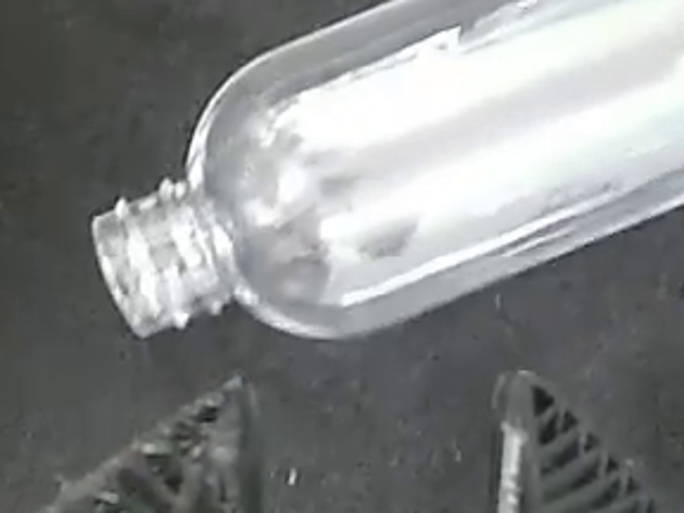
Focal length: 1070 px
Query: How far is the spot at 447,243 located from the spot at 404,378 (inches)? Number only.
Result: 1.6
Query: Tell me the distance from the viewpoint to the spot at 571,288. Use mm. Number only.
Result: 177
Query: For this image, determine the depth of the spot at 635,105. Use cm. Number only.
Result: 13.9
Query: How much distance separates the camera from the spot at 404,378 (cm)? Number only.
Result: 17.6
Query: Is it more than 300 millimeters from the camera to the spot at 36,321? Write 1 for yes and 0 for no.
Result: 0
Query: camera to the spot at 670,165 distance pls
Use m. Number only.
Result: 0.142
